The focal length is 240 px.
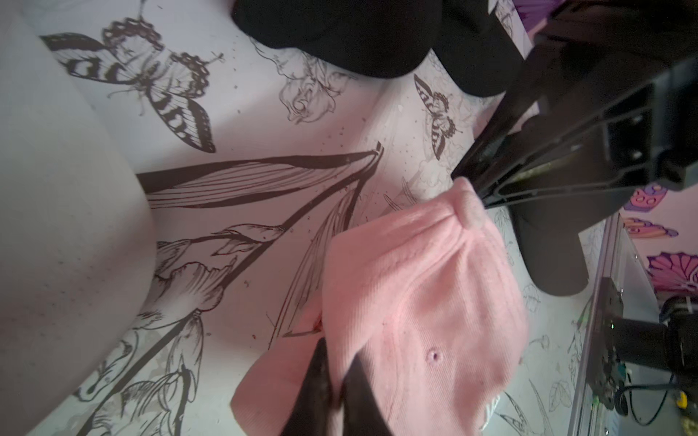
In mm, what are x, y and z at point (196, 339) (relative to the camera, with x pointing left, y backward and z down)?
(79, -138, 67)

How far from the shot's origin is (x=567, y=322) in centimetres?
36.2

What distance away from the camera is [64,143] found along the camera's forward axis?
10.5 cm

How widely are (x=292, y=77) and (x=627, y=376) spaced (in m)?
0.620

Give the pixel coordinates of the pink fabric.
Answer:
[415,301]

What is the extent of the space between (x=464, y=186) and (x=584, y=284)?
1.284ft

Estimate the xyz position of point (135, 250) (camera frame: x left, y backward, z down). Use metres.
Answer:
(0.098, -0.118, 0.017)

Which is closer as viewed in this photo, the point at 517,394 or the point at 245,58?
the point at 245,58

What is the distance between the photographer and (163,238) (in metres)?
0.137

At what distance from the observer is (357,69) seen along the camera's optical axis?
8.58 inches

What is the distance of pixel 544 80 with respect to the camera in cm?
12.5

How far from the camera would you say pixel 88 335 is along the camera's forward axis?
0.104 metres

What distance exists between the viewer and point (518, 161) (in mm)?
123

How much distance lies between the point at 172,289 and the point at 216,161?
7.5 centimetres

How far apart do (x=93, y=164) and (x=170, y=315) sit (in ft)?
0.261

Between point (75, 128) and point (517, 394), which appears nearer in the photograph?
point (75, 128)

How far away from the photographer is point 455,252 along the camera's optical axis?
4.45 inches

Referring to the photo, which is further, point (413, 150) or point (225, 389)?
point (413, 150)
